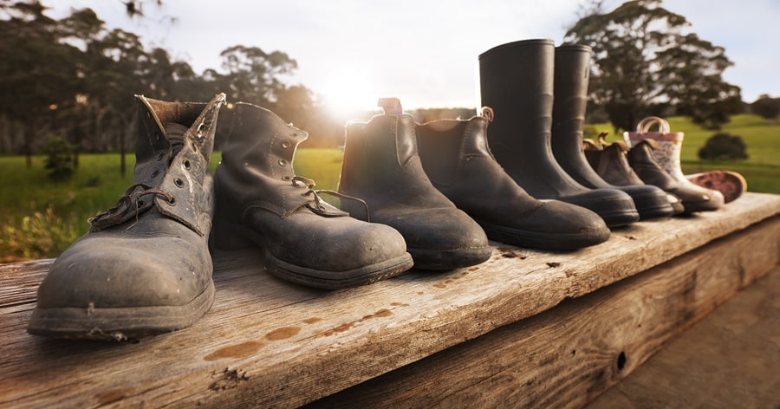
Question: Give the depth of the worn leather work boot at column 142, row 238 relative to the camera.
Answer: 34.5 cm

Question: For my depth test, please say which of the surface at column 388, row 262 and the surface at column 150, row 308 is the farther object.
Answer: The surface at column 388, row 262

Question: Distance of the surface at column 428, row 240 from the lens?
Answer: 44.9 cm

Question: Estimate how far from the lens the surface at column 167, row 293 is.
Answer: 29.4 cm

Question: Distance between the worn leather work boot at column 142, row 238 and the surface at column 388, row 262 please
Answer: 18.5 cm

